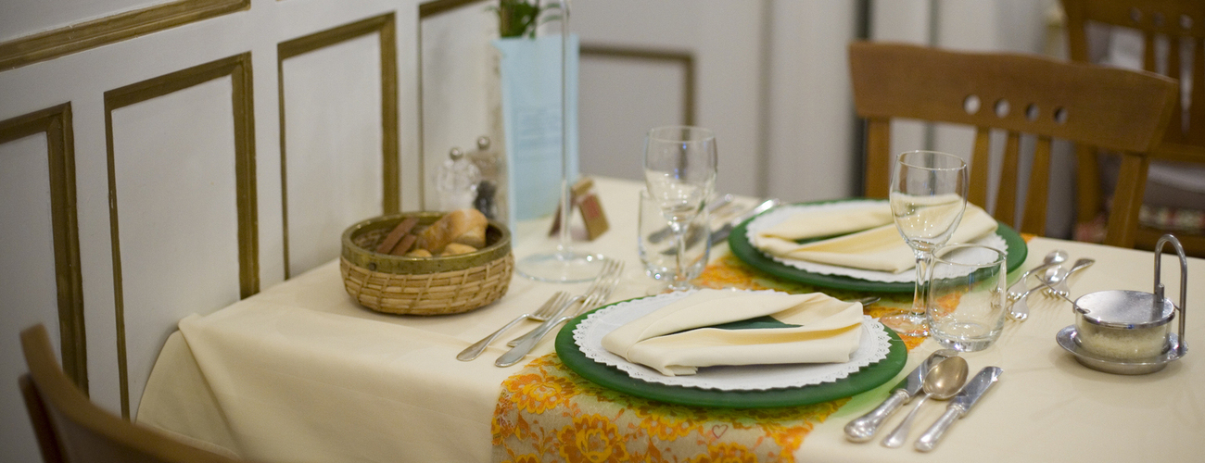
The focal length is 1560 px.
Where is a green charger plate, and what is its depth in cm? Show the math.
Position in the image: (729, 398)
Opposite edges: (561, 359), (893, 377)
Apparent size = sqrt((893 - 561)^2 + (377 - 359)^2) = 332 px
Actual size ≈ 29.7 cm
Distance from the camera = focal length * actual size / apparent size = 1560 * 29.7 / 332 = 139.6 cm
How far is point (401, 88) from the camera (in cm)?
195.3
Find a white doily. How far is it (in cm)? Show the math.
Position in the image: (723, 375)
Opposite edges: (574, 339), (882, 358)
Apparent size = sqrt((882 - 574)^2 + (358 - 339)^2) = 309 px
Actual size ≈ 28.2 cm
Distance from the camera = focal length * actual size / apparent size = 1560 * 28.2 / 309 = 142.4 cm
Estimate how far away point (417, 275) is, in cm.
159.9
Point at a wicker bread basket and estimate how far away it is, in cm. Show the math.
Position in the image: (423, 272)
Opposite edges: (338, 267), (510, 276)
Apparent size = sqrt((510 - 338)^2 + (276 - 267)^2) = 172 px
Actual size ≈ 17.8 cm
Distance from the camera = focal length * actual size / apparent size = 1560 * 17.8 / 172 = 161.4 cm
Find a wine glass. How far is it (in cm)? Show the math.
Position in the image: (924, 219)
Opposite edges: (910, 334), (934, 152)
Apparent size = sqrt((934 - 910)^2 + (334 - 152)^2) = 184 px
Actual size ≈ 18.4 cm
Distance from the camera = focal length * actual size / apparent size = 1560 * 18.4 / 184 = 156.0 cm
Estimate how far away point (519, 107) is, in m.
2.021
